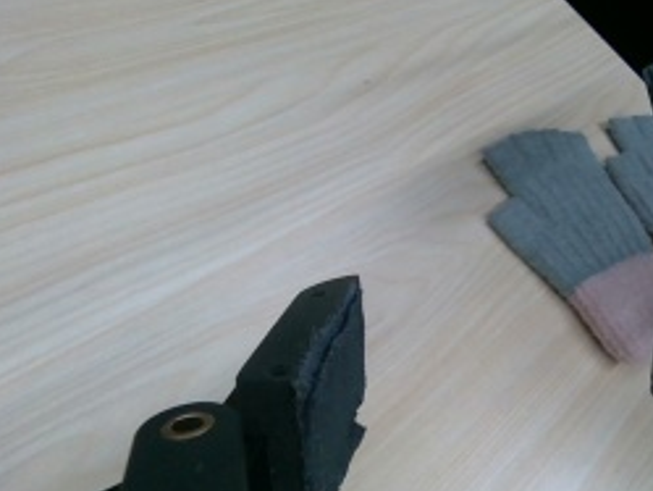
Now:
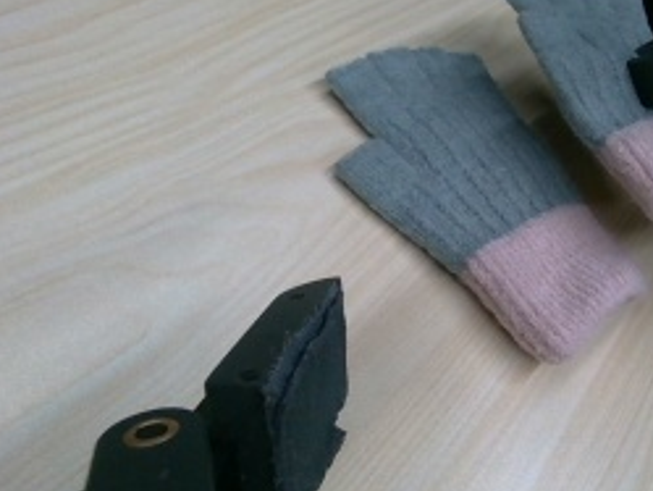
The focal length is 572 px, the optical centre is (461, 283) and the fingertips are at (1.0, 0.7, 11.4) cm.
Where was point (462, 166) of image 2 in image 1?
[573, 220]
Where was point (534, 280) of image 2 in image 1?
[620, 305]
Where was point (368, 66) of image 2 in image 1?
[509, 143]
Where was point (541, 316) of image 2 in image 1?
[624, 330]
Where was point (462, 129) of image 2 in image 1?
[573, 193]
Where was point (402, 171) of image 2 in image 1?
[532, 222]
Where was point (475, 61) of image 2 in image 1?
[582, 139]
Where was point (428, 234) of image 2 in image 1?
[549, 268]
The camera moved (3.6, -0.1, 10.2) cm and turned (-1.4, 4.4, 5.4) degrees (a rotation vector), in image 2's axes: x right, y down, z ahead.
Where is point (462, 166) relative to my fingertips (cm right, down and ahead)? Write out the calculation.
Match in image 1: (573, 220)
Lens distortion: small
Without the rotation = (573, 220) rotated by (1.4, -4.4, -5.4) degrees = (521, 199)
Shift in x = 521 − 462 = 59 px
Pixels from centre = 521 − 461 = 60 px
Depth = (focal length × move right − pixels from centre × move ahead) ÷ shift = (572 × 3.6 − 60 × 10.2) ÷ 59 = (2059.2 − 612) ÷ 59 = 1447.2 ÷ 59 = 24.5 cm
Right of the camera = (x − centre x) × depth ÷ focal length = (462 − 461) × 24.5 ÷ 572 = 0.0 cm
Down from the camera = (y − centre y) × depth ÷ focal length = (166 − 283) × 24.5 ÷ 572 = -5.0 cm
Offset = (right, down, depth) − fingertips = (0.0, -5.0, 24.5) − (1.0, 0.7, 11.4) = (-1.0, -5.7, 13.1) cm
Between the fingers? no
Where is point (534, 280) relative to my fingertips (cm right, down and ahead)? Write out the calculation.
Match in image 1: (620, 305)
Lens distortion: small
Without the rotation = (620, 305) rotated by (1.4, -4.4, -5.4) degrees = (574, 278)
Shift in x = 574 − 534 = 40 px
Pixels from centre = 574 − 461 = 113 px
Depth = (focal length × move right − pixels from centre × move ahead) ÷ shift = (572 × 3.6 − 113 × 10.2) ÷ 40 = (2059.2 − 1152.6) ÷ 40 = 906.6 ÷ 40 = 22.7 cm
Right of the camera = (x − centre x) × depth ÷ focal length = (534 − 461) × 22.7 ÷ 572 = 2.9 cm
Down from the camera = (y − centre y) × depth ÷ focal length = (280 − 283) × 22.7 ÷ 572 = -0.1 cm
Offset = (right, down, depth) − fingertips = (2.9, -0.1, 22.7) − (1.0, 0.7, 11.4) = (1.9, -0.8, 11.3) cm
Between the fingers? no
